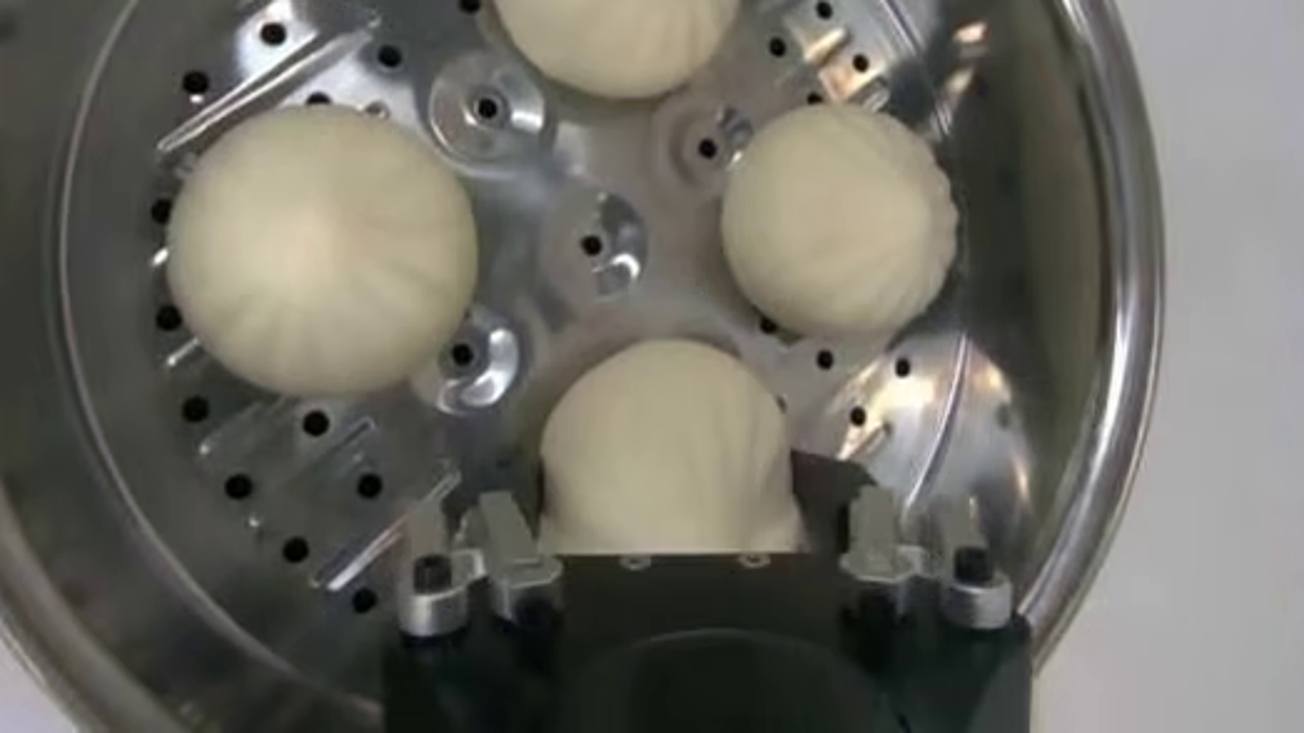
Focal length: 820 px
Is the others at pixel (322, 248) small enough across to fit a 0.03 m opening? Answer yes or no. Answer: no
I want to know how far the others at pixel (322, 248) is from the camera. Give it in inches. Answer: 7.4 in
